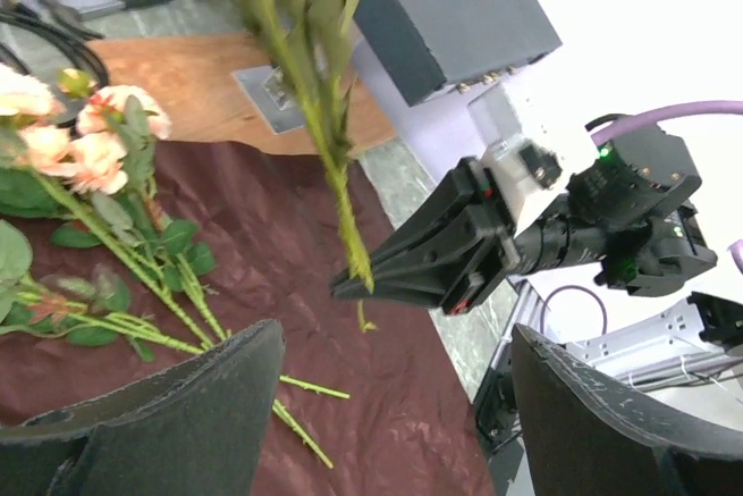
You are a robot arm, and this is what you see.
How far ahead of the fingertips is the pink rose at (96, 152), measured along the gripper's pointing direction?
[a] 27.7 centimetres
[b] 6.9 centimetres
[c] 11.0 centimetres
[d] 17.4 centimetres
a
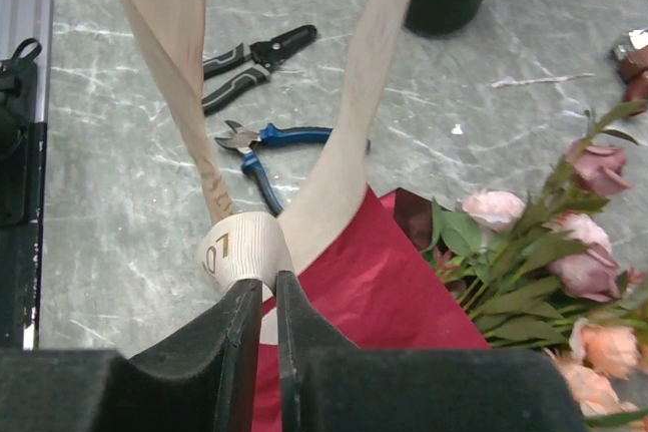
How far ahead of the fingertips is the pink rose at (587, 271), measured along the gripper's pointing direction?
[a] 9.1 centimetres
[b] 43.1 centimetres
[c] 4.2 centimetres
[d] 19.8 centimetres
a
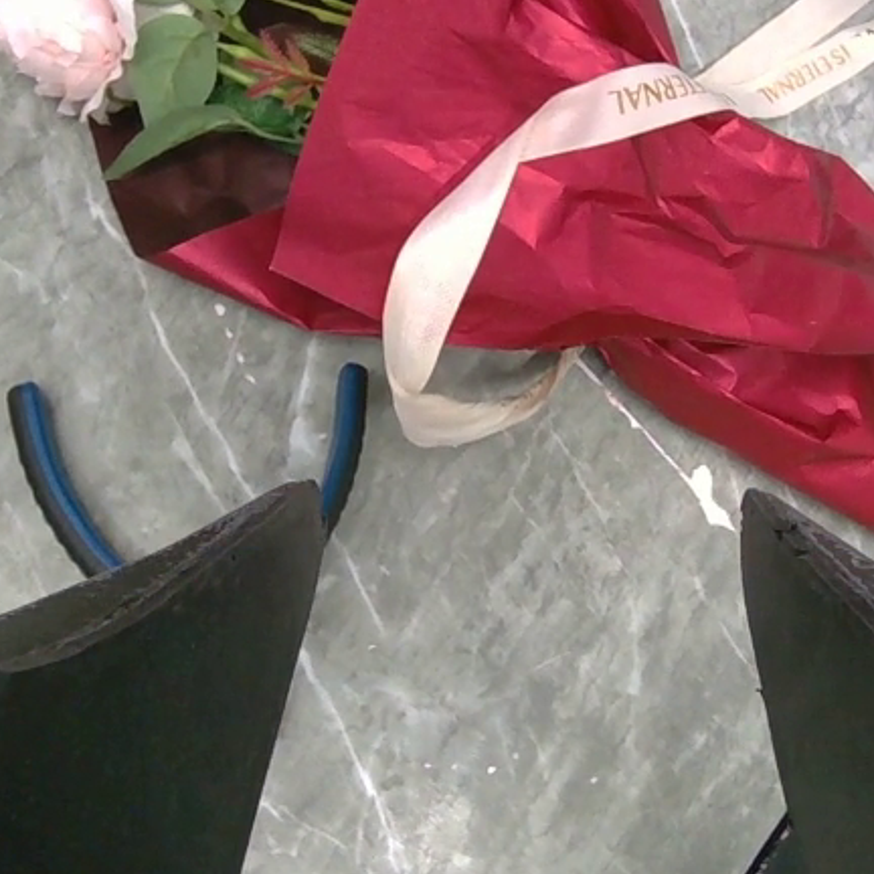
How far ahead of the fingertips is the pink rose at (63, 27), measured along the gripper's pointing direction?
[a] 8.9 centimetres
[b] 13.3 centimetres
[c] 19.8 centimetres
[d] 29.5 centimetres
c
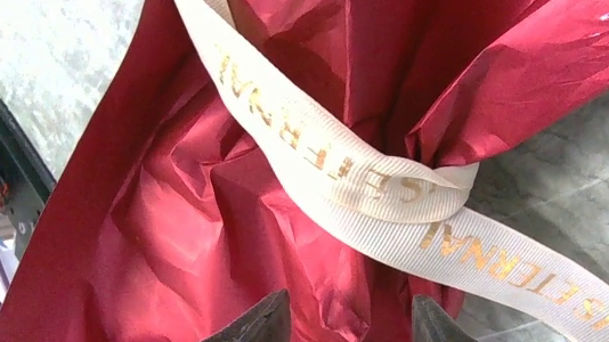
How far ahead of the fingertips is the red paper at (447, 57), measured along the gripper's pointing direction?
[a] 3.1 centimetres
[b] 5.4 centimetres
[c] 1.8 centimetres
a
